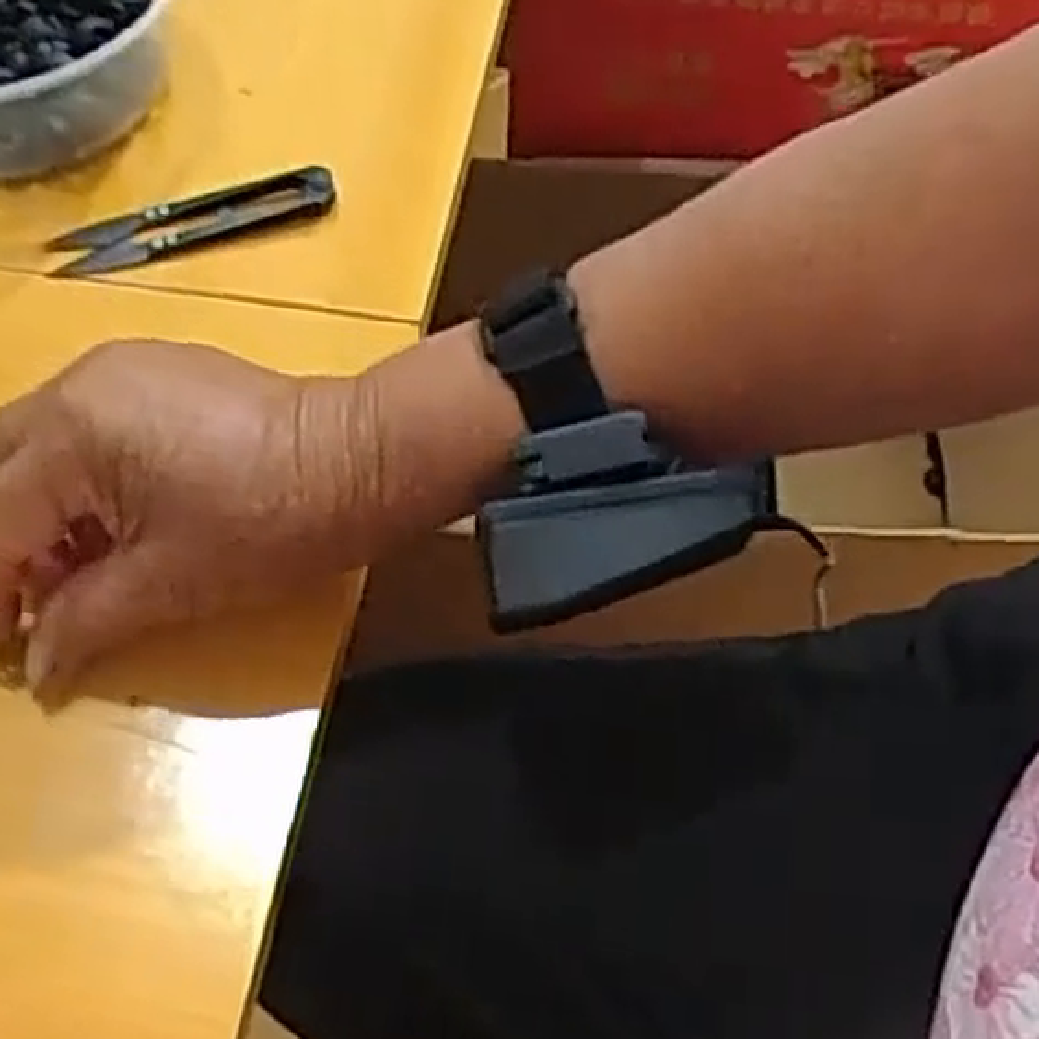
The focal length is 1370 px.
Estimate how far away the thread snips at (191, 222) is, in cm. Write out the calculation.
Endpoints: (50, 272), (337, 195)
Actual size ≈ 10.6 cm
Apparent size = √((337 - 50)² + (272 - 195)²) = 297 px
Distance from the camera = focal length × actual size / apparent size = 1370 × 10.6 / 297 = 48.9 cm
